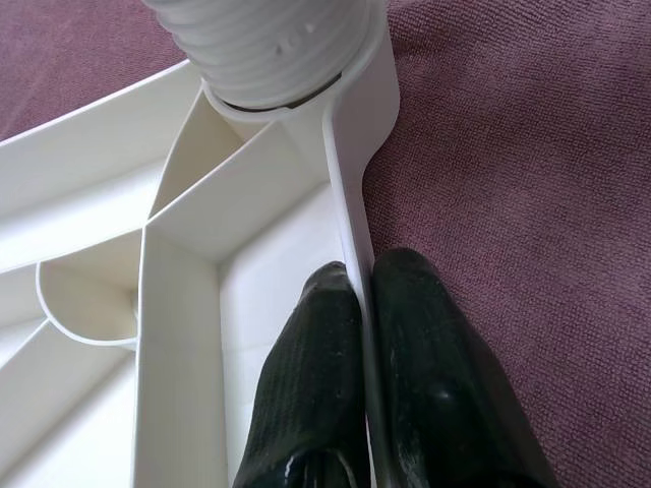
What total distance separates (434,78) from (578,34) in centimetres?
4.4

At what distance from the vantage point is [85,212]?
0.198m

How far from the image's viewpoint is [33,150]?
0.626 ft

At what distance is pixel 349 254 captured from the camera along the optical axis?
8.4cm

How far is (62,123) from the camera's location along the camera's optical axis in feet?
0.601

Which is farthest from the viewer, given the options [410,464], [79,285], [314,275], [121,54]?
[121,54]

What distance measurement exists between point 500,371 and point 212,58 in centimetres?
9.5

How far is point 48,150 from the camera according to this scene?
19.2cm

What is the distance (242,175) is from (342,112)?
35 mm

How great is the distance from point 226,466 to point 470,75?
5.64 inches

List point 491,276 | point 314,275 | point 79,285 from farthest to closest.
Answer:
point 79,285
point 491,276
point 314,275

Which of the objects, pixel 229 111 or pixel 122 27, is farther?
pixel 122 27

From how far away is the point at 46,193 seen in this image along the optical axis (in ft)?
0.676

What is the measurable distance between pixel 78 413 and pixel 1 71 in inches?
11.17

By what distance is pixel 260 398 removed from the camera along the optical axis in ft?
0.205

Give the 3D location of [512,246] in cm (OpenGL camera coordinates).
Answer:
(5.1, -0.1, -11.3)

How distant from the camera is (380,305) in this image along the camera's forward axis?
7.5cm

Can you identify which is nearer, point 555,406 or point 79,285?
point 555,406

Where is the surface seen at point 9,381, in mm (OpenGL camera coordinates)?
(-107, -47, -138)

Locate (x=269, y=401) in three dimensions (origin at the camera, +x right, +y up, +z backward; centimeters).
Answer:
(-0.9, -2.3, -6.1)

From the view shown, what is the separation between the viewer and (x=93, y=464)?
0.143 meters

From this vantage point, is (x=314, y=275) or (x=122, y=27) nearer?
(x=314, y=275)

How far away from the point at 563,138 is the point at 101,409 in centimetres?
17.7
